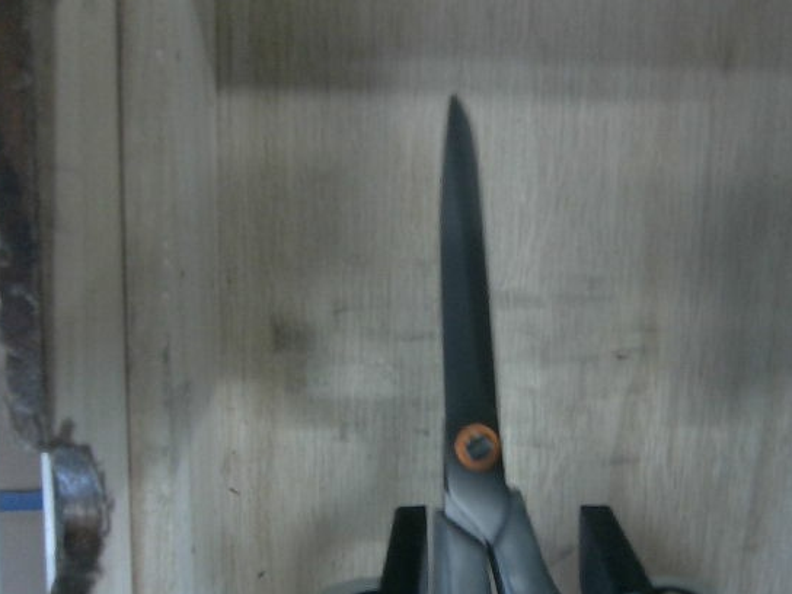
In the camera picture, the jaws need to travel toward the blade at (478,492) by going up.
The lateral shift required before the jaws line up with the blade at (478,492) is 0.7 centimetres to the left.
